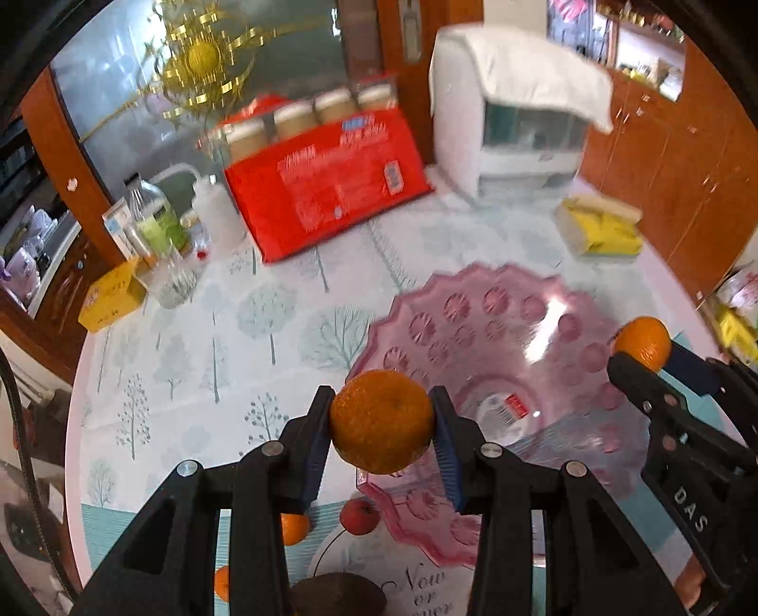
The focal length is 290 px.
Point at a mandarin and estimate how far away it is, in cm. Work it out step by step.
Location: (380, 415)
Edges: (329, 422), (433, 422)
Apparent size = 433 - 329 = 104 px
Physical size ≈ 3.7 cm
Depth = focal length · physical size / apparent size = 290 · 3.7 / 104 = 10.3 cm
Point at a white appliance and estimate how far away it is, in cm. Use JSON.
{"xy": [517, 101], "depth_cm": 24.6}
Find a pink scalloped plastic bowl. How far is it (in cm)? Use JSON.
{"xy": [517, 347], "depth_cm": 28.1}
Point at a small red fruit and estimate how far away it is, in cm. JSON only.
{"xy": [359, 516], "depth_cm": 19.8}
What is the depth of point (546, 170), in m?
0.362
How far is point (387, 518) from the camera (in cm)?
16.4
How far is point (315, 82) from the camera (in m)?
0.377
